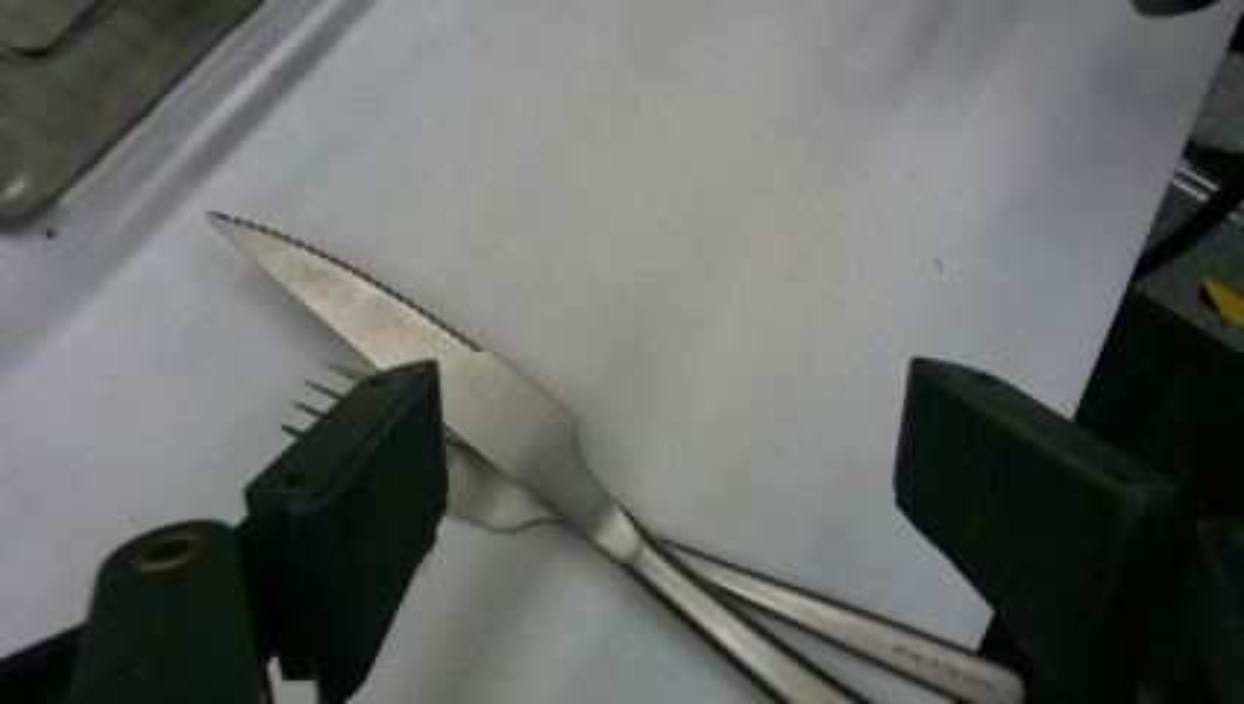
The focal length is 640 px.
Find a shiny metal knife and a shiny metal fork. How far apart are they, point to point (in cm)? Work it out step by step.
Shiny metal knife: pixel (503, 415), depth: about 15.1 cm
Shiny metal fork: pixel (494, 506), depth: about 15.9 cm
Gap across the image: about 2.4 cm
Depth gap = 15.9 - 15.1 = 0.8 cm
Straight-line distance = sqrt(gap across the image^2 + depth gap^2) = sqrt(2.4^2 + 0.8^2) = 2.5 cm
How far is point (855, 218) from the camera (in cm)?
19.4
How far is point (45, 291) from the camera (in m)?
0.159
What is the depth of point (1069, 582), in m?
0.068
